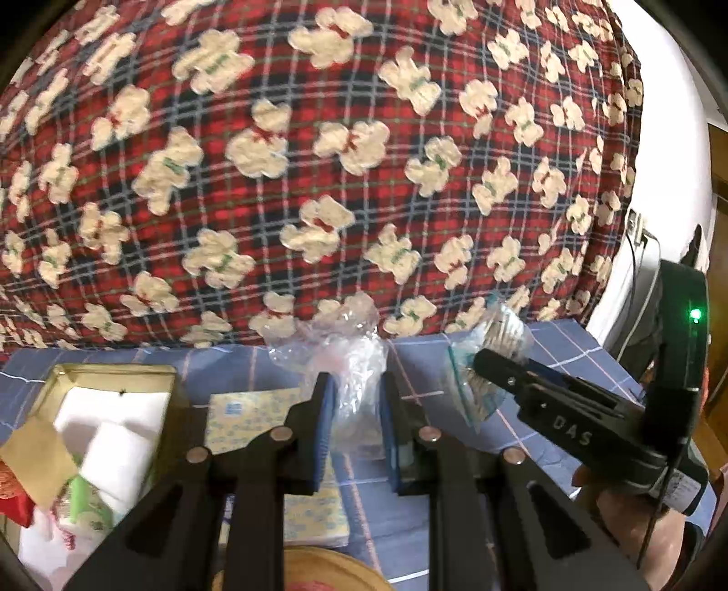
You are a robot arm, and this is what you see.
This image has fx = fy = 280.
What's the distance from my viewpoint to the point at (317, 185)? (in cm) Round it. ~25 cm
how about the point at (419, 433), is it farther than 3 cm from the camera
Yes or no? yes
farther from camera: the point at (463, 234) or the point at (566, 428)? the point at (463, 234)
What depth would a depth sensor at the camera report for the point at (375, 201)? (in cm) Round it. ~28 cm
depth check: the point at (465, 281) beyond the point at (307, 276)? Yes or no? yes
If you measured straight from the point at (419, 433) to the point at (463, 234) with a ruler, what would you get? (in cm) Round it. ~32 cm
